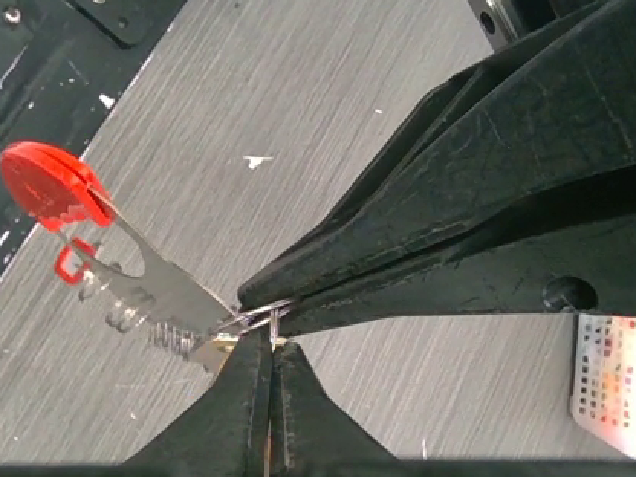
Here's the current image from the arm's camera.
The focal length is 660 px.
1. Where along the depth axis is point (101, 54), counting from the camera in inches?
Its depth is about 15.9 inches.
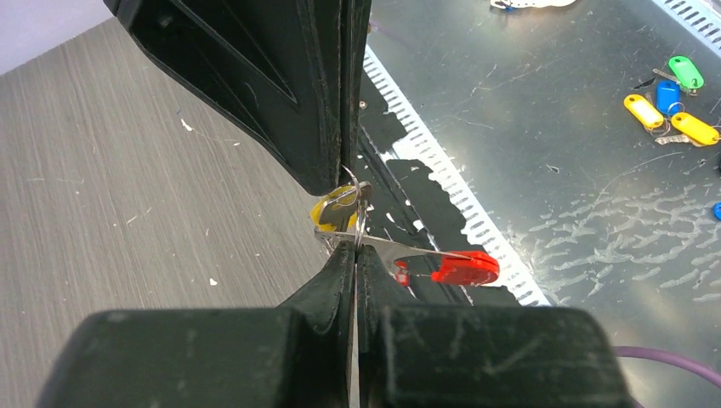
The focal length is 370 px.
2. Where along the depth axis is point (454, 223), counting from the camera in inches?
Its depth is about 16.3 inches.
